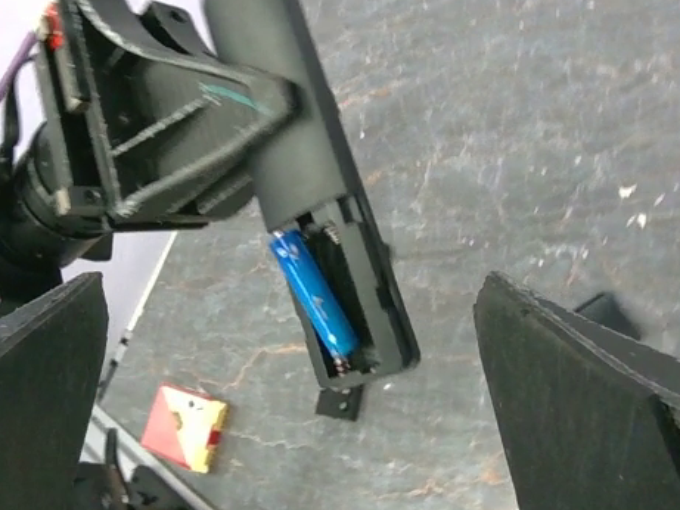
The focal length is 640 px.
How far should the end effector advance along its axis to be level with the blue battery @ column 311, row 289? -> Roughly 2.7 cm ahead of the tips.
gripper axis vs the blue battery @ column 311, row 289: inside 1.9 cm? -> No
